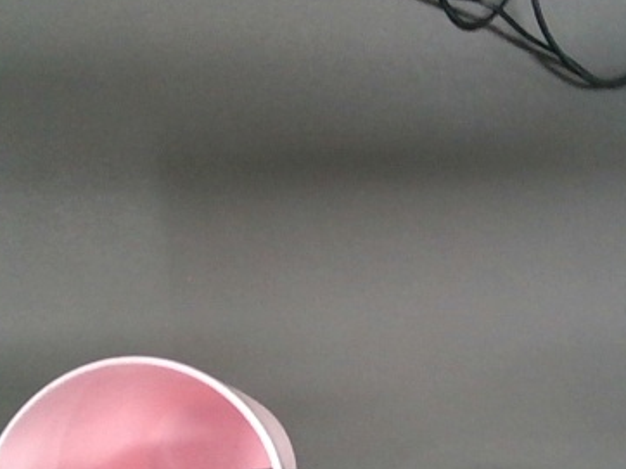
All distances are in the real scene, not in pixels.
The estimated distance from point <552, 0> to point <47, 433> is 44.3 cm.
The estimated distance from point <194, 291> to point <317, 37> is 19.7 cm.
The estimated distance from point <251, 45> to point <125, 336> is 22.2 cm.
Point <251, 45> sits 47.3 cm from the camera.
Of point <47, 433> and point <317, 37>, the more remote from the camera is point <317, 37>.
The depth at point <552, 0> is 48.3 cm.
